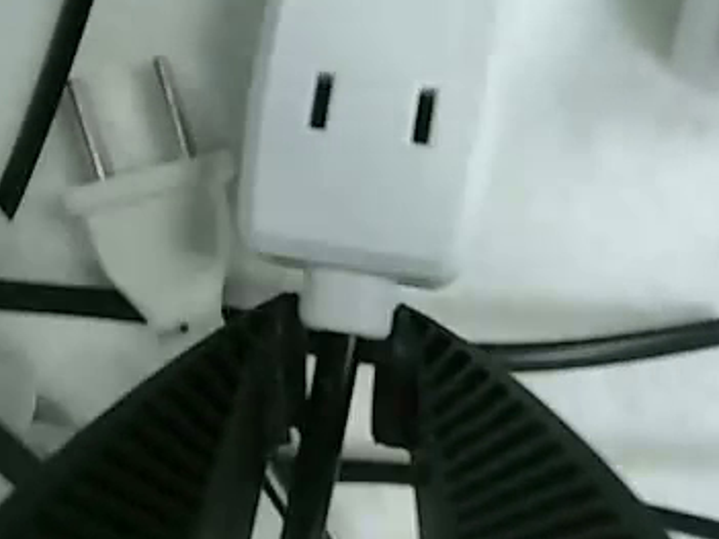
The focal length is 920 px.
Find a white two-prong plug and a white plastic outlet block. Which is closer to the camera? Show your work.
White two-prong plug: pixel (158, 220), depth ~ 13.5 cm
White plastic outlet block: pixel (367, 126), depth ~ 11.4 cm
Comparison: 11.4 < 13.5
Answer: white plastic outlet block
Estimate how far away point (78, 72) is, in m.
0.14
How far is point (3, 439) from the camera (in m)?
0.13
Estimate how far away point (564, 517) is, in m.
0.09
